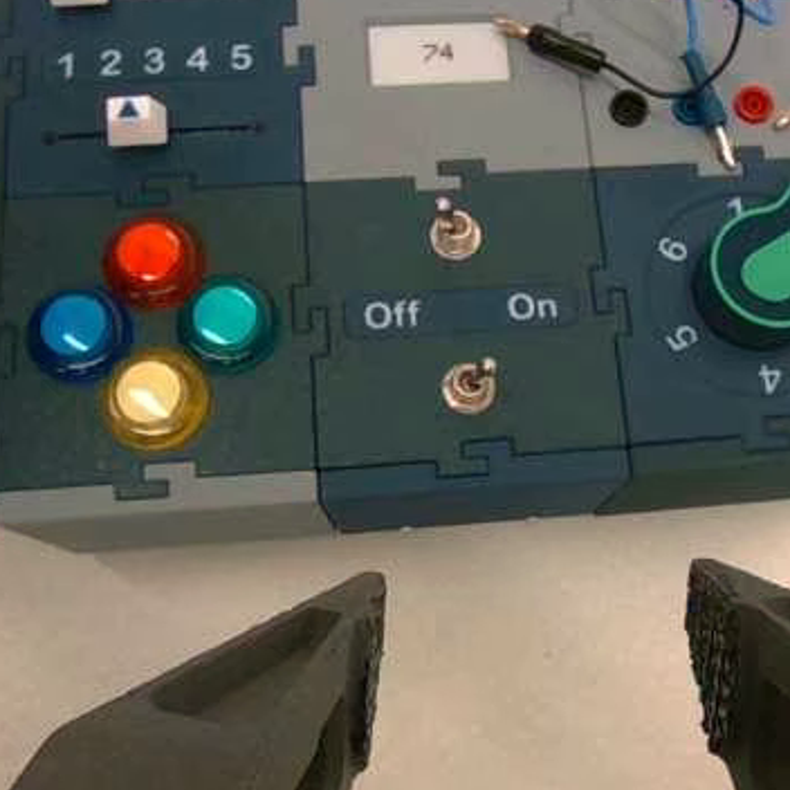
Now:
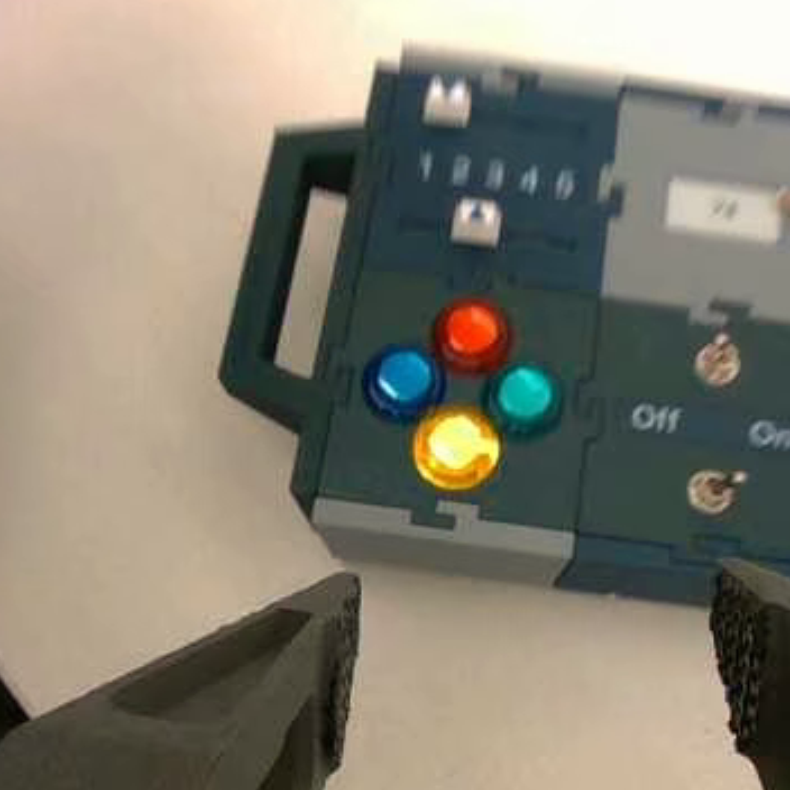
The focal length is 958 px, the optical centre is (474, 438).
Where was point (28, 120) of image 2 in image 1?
out of view
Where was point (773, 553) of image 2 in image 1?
[554, 444]
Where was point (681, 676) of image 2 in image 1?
[507, 600]
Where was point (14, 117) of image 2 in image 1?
out of view
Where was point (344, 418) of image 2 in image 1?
[13, 390]
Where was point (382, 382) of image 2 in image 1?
[52, 337]
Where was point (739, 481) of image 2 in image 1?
[492, 367]
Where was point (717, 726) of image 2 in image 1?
[556, 646]
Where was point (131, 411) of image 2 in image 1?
out of view
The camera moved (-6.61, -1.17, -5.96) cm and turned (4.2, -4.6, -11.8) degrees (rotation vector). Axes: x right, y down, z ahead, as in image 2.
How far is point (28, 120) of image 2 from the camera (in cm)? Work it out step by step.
In image 1: out of view, so can't triangulate
Depth ≈ 50.4 cm
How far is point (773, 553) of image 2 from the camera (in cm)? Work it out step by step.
In image 1: (554, 444)
Lens distortion: small
With the camera's turn undone = (554, 444) rotated by (-4.2, 4.6, 11.8) degrees = (622, 539)
Parallax in x = 622 − 773 = -151 px
Pixels from centre = 622 − 474 = 148 px
Depth = (focal length × move right − pixels from centre × move ahead) / parallax = (958 × (-6.61) − 148 × (-5.96)) / (-151) = (-6332.38 − (-882.08)) / (-151) = -5450.3 / (-151) = 36.1 cm
